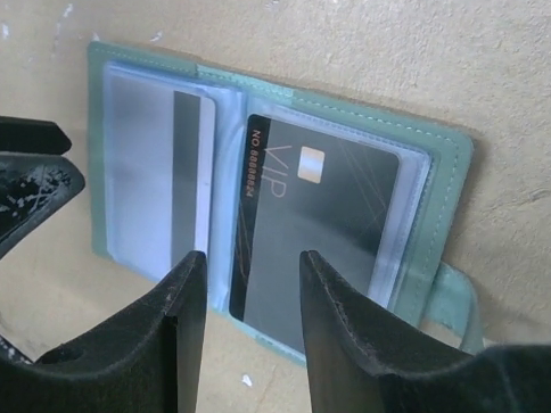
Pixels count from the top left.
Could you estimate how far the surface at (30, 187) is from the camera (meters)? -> Approximately 0.154 m.
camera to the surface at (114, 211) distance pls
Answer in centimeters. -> Around 22.7 cm.
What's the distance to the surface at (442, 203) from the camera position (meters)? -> Approximately 0.145 m.
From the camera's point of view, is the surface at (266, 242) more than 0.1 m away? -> Yes
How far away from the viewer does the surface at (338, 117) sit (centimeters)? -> About 15.4 cm.
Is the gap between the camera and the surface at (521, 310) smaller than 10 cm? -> No
